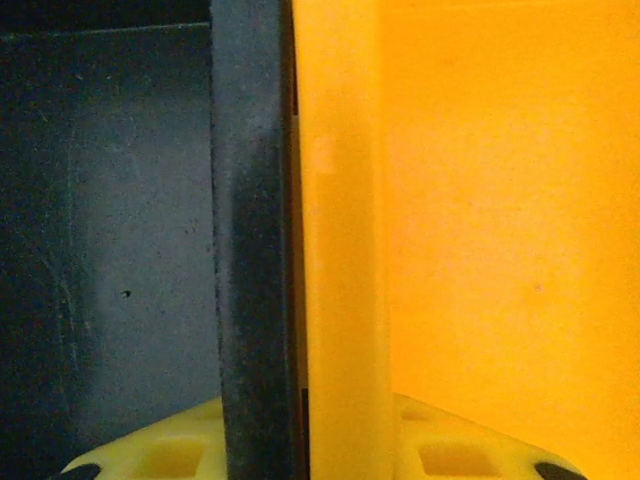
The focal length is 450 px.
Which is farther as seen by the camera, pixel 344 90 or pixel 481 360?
pixel 481 360

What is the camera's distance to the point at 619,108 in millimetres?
123

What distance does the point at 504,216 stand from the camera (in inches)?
4.92

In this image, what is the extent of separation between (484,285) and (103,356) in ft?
0.39

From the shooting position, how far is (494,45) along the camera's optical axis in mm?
124

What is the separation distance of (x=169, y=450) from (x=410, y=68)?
110 mm

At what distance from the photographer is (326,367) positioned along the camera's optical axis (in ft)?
0.18

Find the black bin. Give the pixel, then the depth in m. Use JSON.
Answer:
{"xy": [250, 258], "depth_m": 0.054}

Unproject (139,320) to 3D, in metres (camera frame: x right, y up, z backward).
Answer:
(-0.056, -0.025, -0.136)

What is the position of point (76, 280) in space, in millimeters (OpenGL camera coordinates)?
(-77, -13, -137)

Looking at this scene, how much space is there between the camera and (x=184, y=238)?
13.6 centimetres

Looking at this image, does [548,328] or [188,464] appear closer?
[188,464]

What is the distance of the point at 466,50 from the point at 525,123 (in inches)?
1.02

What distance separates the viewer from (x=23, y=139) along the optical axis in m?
0.14

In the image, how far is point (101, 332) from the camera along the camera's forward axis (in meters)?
0.14

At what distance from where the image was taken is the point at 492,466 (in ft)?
0.20

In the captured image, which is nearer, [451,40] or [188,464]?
[188,464]

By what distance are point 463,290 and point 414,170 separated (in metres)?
0.04

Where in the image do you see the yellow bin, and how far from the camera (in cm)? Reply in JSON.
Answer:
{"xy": [341, 258], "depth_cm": 5.5}
